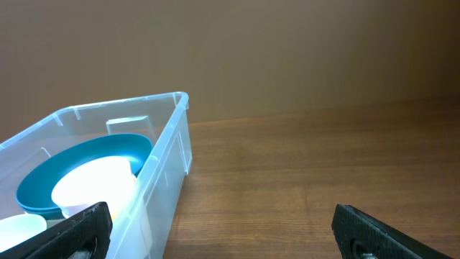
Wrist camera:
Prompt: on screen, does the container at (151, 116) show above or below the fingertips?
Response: above

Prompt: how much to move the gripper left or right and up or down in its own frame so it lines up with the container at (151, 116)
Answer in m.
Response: 0.16 m left, 0.10 m down

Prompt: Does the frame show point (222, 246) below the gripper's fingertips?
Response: yes

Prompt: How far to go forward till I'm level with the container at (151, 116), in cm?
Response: 37 cm

